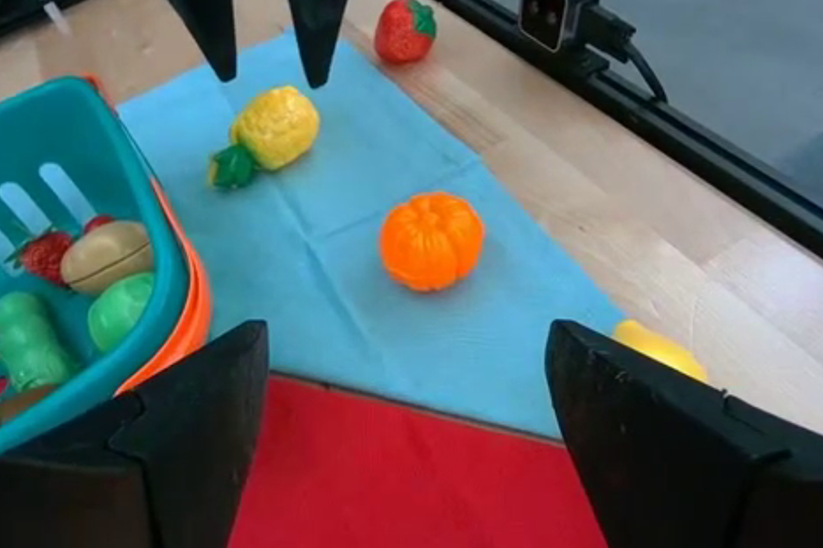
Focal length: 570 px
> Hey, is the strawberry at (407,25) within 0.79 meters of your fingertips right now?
Yes
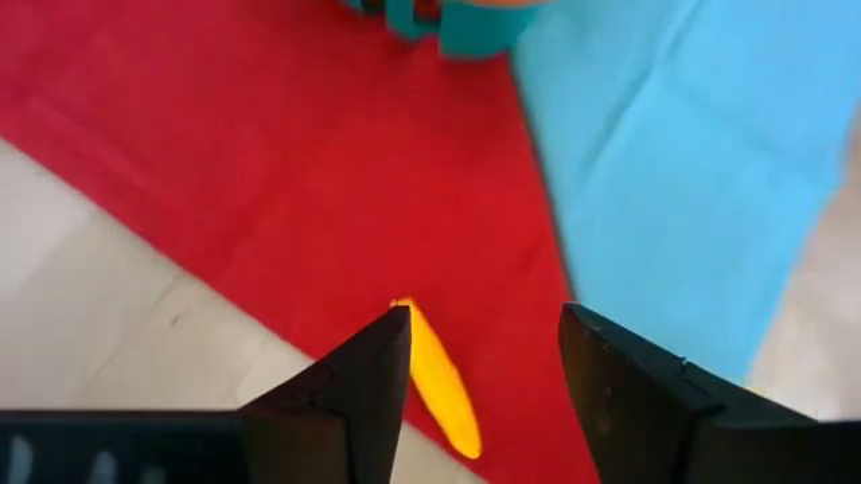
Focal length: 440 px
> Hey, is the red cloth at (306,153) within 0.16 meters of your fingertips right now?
Yes
